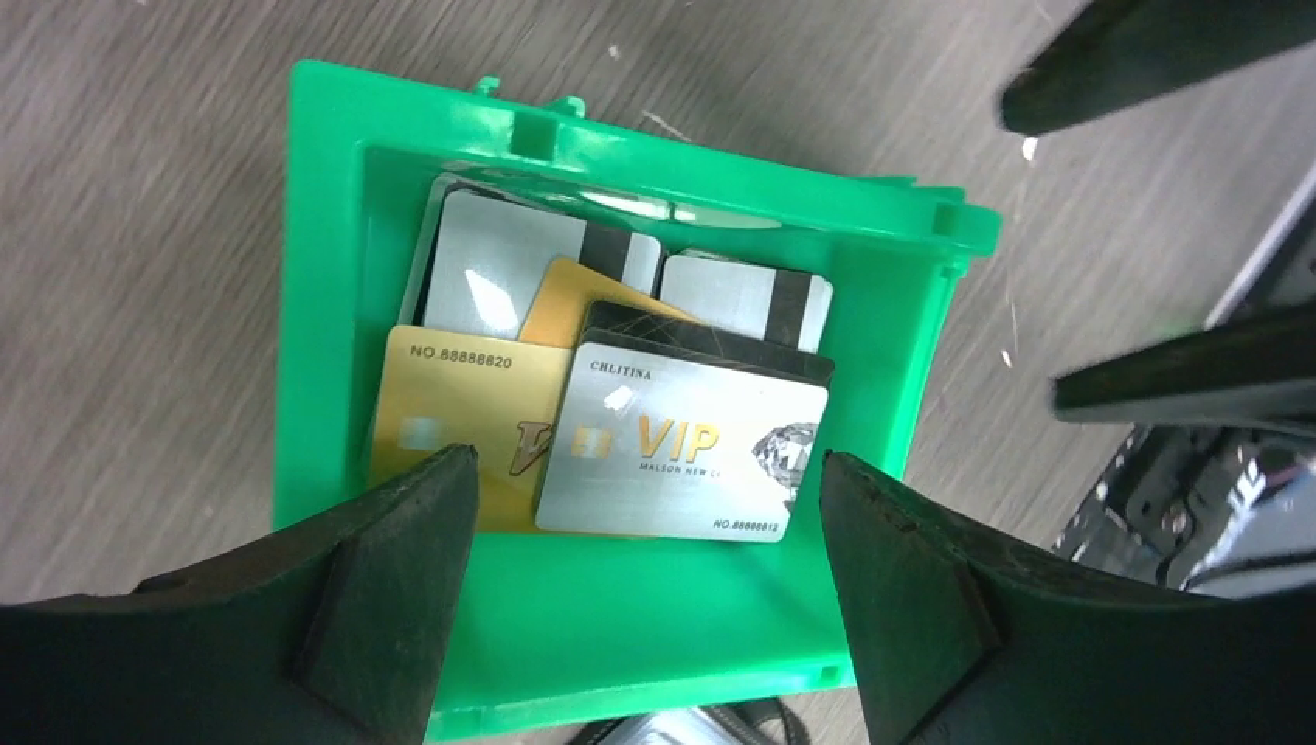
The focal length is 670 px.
<question>If the robot visits the silver VIP card at 683,435 first and then the gold card at 467,387, which way does it travel between them, right or left?</question>
<answer>left</answer>
<question>Suppose the gold card at 467,387 and the silver VIP card at 683,435 swapped spots. In the image, which side of the silver VIP card at 683,435 would the gold card at 467,387 then be on: right or left?</question>
<answer>right</answer>
